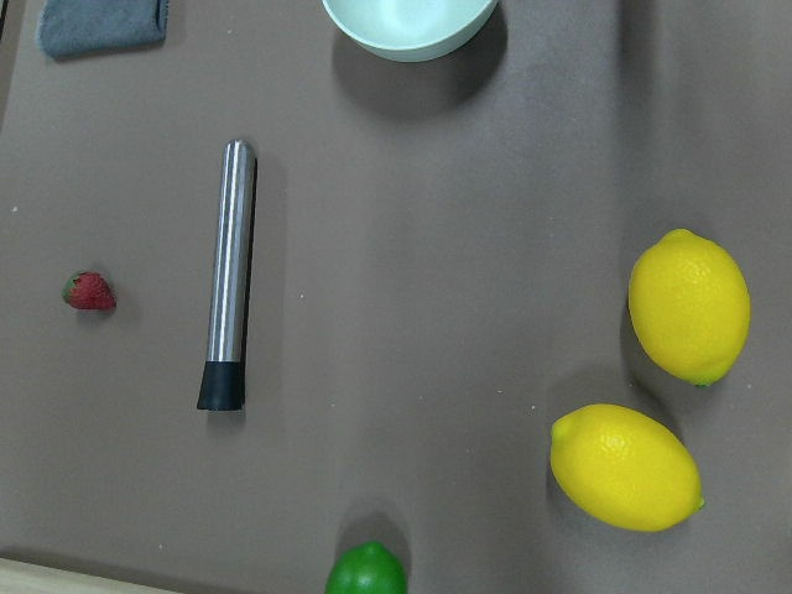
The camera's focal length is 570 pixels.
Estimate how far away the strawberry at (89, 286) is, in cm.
44.3
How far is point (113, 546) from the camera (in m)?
0.443
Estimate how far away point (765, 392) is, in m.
0.356
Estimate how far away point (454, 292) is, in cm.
40.8
